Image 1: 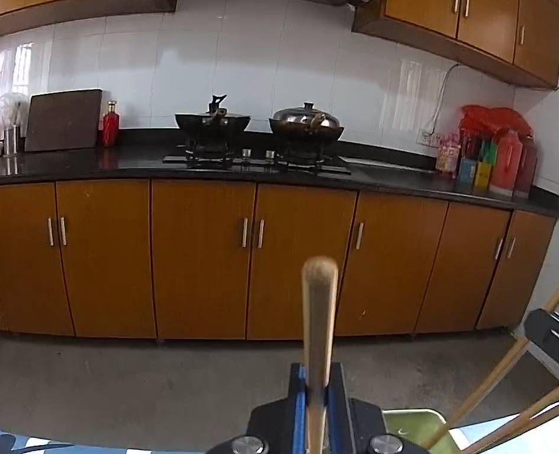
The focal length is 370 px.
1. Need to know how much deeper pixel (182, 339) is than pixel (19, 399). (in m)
~0.4 metres
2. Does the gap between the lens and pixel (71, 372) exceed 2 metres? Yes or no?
no
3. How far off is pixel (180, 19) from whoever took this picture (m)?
~1.6 metres
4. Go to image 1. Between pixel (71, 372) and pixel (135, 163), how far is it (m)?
~0.9 metres
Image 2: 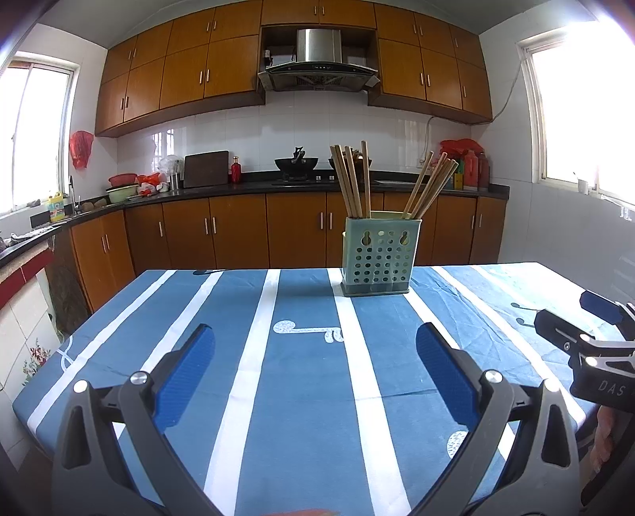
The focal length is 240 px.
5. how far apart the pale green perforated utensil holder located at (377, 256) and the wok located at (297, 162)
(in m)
~1.3 metres
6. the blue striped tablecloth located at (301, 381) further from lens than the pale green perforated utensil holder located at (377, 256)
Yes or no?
no
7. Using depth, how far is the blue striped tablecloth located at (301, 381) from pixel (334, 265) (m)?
~1.4 metres
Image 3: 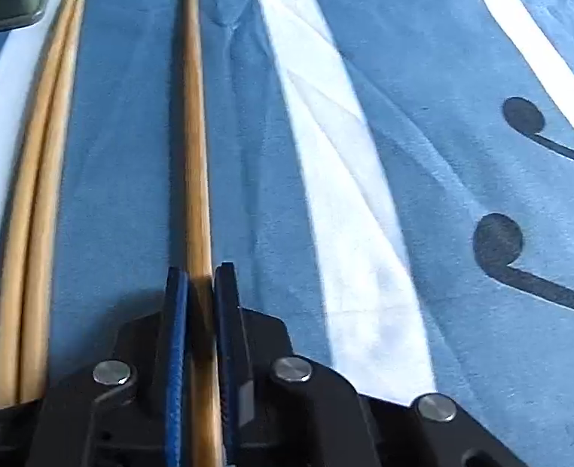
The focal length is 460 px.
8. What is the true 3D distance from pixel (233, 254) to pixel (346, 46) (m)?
~0.1 metres
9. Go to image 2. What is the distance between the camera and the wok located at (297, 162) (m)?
~1.5 metres
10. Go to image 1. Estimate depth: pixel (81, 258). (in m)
~1.3 metres
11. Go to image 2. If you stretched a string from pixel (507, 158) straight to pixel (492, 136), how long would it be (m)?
~0.3 metres
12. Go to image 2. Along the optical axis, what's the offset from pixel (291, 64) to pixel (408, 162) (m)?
~0.7 metres
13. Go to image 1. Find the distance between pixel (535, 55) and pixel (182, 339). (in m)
~2.2 metres
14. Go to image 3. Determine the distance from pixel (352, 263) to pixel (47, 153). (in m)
~0.1 metres
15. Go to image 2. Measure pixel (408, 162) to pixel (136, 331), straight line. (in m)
~2.2 metres
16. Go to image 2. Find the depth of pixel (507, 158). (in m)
~1.5 metres
